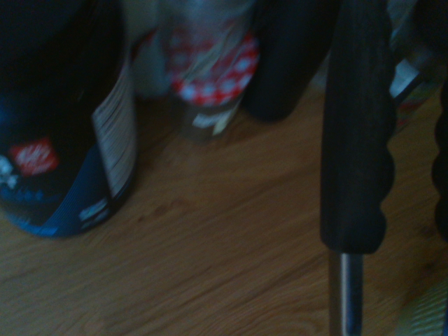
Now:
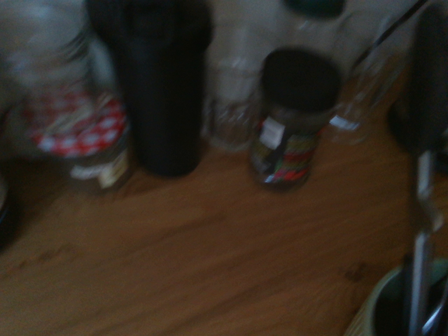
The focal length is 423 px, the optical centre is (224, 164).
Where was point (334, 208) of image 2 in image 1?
[412, 167]
